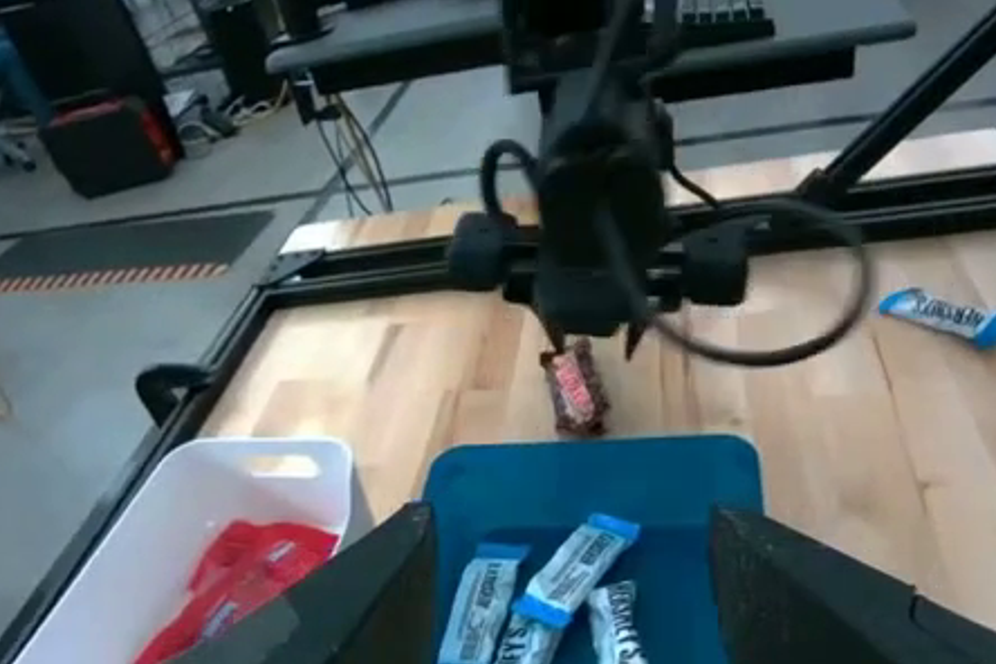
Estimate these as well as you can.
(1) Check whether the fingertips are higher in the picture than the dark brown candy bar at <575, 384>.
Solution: No.
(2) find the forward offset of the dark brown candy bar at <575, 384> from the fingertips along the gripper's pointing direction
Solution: Approximately 0.409 m.
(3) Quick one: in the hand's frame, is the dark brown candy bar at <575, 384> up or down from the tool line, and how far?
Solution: Down by 0.111 m.
